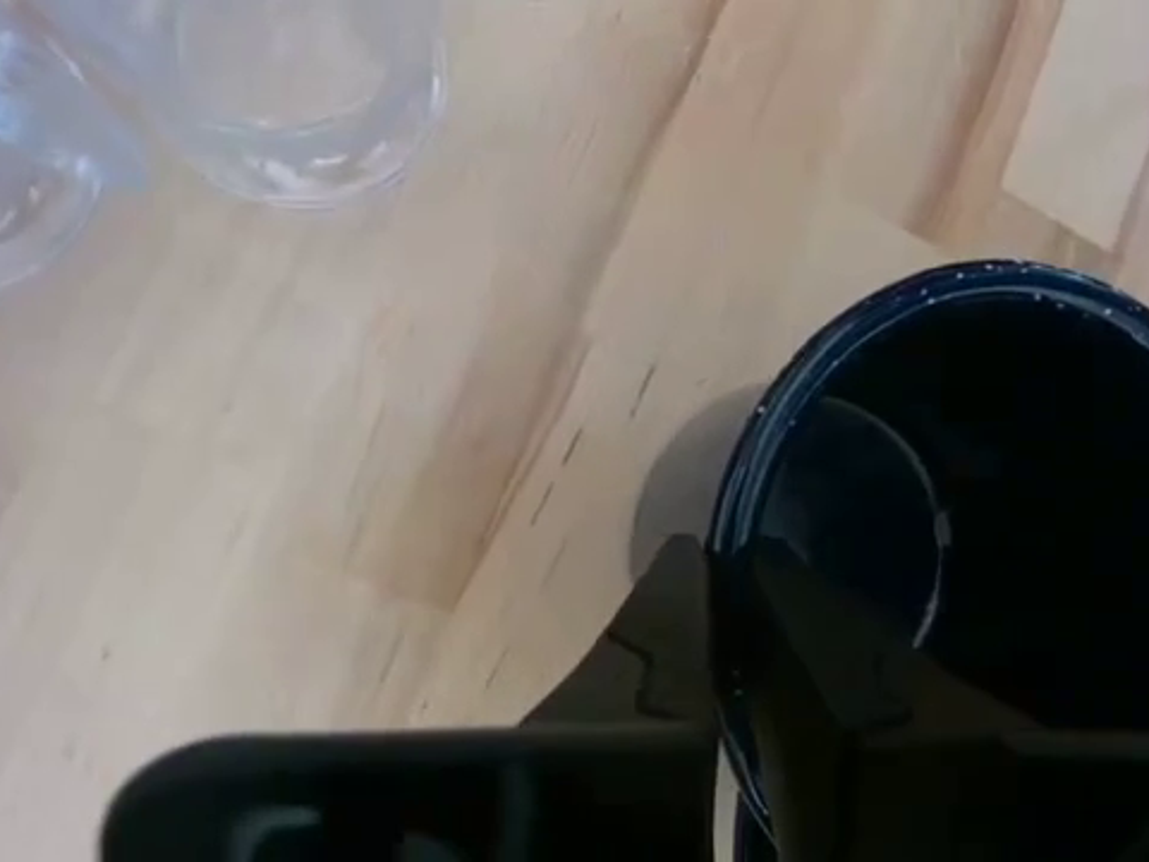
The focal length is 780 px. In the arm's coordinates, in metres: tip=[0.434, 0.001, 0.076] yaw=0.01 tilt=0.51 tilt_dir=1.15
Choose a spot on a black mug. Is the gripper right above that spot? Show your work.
Black mug: at (1032, 527)
Going straight down, the gripper lands at: (633, 545)
Error right in the image ≈ 0.070 m
Error up in the image ≈ 0.005 m
Image right, in the arm's axes = (cos(yaw), sin(yaw)) = (cos(0.01), sin(0.01)) = (1.000, 0.010)
Image up, in the arm's axes = (-sin(yaw), cos(yaw)) = (-0.010, 1.000)
Move = error right * image right + error up * image up = 0.070 * (1.000, 0.010) + 0.005 * (-0.010, 1.000) = (0.070, 0.006) m
Target = tip + move = (0.434, 0.001) + (0.070, 0.006) = (0.504, 0.007) m
Distance to move = sqrt(0.070^2 + 0.006^2) = 0.070 m
Lined up (within 0.02 m)? 0.070 >= 0.02, so no
